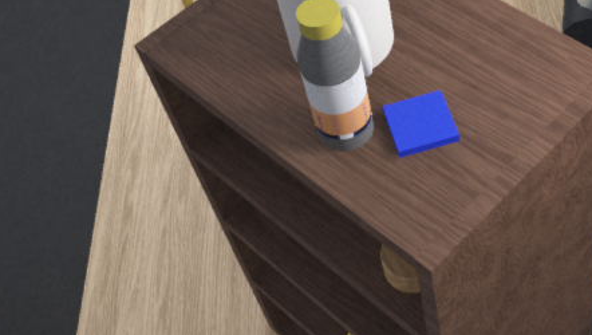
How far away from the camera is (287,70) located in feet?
2.485

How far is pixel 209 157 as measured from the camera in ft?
2.942

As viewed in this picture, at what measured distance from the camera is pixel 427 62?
28.85 inches

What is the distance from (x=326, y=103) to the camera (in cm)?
65.0

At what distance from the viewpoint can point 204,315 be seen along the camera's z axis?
128.8 cm

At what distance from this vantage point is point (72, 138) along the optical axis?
8.400 feet

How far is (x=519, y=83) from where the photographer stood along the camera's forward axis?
700 millimetres

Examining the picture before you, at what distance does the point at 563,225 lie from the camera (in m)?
0.772
